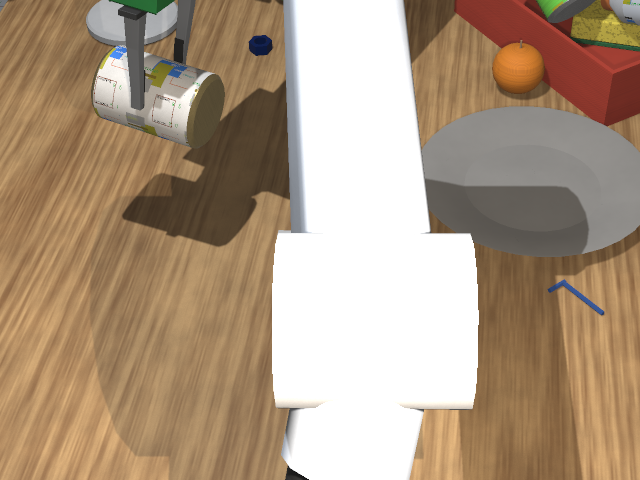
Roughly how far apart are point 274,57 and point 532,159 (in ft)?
1.204

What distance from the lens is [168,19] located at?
4.899 ft

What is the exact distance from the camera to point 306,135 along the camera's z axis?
556mm

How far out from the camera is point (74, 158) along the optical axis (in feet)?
4.282

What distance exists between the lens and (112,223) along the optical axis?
122.1cm

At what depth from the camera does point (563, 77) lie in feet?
4.451

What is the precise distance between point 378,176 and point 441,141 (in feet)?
2.532

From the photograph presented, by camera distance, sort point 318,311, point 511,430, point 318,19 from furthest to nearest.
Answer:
point 511,430 > point 318,19 > point 318,311

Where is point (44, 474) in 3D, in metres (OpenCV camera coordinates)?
(-0.236, 0.201, 0.984)

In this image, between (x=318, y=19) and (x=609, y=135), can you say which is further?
(x=609, y=135)

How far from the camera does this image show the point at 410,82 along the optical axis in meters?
0.575

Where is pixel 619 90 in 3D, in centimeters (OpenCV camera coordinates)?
(33.8, -16.9, 129.7)

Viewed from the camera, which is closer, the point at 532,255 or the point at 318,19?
the point at 318,19

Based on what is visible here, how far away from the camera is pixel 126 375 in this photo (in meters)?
1.064

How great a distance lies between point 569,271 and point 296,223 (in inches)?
12.91

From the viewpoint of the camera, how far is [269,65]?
4.706 feet

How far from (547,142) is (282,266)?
2.811 feet
